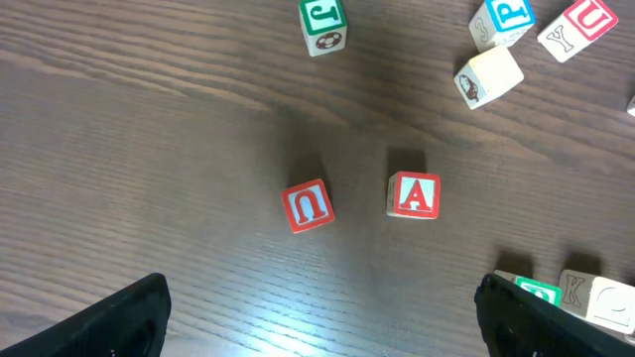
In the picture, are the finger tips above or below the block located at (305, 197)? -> below
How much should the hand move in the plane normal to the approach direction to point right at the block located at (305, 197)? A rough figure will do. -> left 1 centimetre; down 4 centimetres
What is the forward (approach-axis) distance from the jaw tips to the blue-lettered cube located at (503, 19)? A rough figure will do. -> 19 centimetres
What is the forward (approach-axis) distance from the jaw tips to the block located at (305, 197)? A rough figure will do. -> 12 centimetres
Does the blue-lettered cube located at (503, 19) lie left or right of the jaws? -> right
